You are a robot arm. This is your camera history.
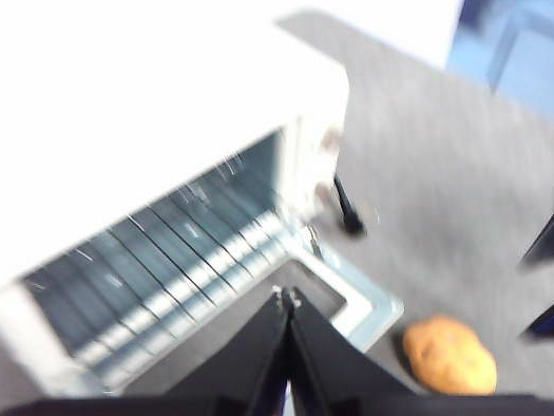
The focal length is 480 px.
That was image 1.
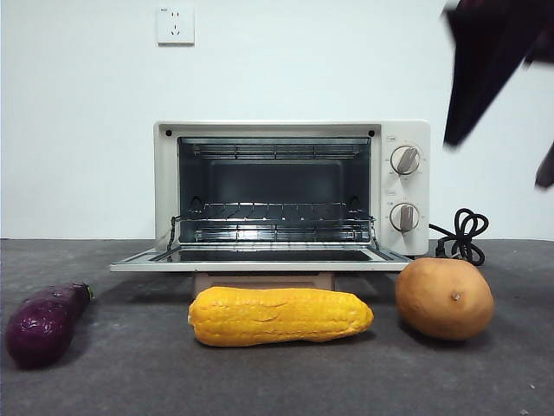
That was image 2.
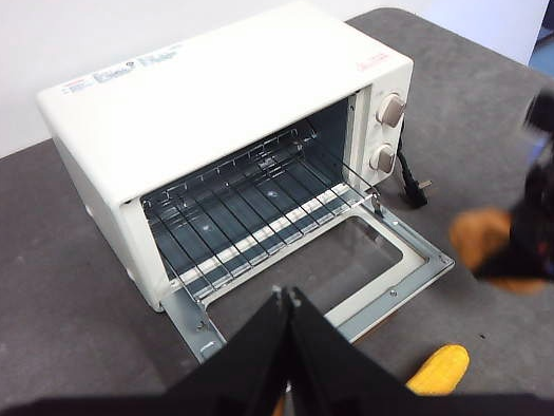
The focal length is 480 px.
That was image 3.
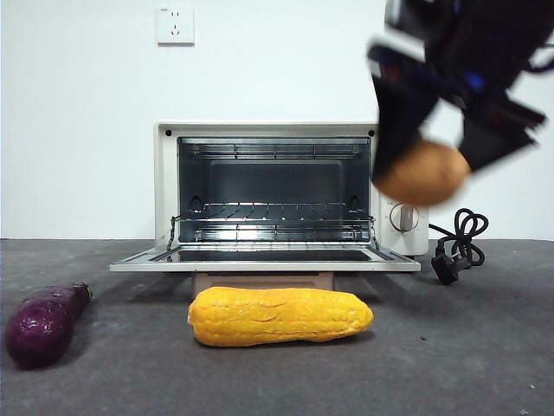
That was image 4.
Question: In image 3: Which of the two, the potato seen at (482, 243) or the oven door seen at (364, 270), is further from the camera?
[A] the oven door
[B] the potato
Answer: A

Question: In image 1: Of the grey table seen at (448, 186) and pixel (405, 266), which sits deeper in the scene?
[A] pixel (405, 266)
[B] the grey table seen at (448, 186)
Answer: B

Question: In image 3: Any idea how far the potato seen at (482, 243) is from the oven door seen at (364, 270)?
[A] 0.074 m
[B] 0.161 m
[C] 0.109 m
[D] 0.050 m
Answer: B

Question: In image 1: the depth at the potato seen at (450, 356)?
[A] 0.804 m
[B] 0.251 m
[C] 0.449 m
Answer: C

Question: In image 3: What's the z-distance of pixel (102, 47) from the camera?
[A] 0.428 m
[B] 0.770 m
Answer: B

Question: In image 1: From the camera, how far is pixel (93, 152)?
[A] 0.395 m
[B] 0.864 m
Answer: A

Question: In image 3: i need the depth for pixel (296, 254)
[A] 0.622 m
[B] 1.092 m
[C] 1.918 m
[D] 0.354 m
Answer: A

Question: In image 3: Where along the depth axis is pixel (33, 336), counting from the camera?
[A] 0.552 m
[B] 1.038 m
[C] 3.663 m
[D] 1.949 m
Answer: A

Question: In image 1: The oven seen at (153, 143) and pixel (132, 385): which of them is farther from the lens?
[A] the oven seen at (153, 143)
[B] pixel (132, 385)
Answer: B

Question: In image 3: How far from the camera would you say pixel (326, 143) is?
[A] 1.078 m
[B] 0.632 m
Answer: B

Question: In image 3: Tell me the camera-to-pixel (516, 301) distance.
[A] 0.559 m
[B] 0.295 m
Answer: A

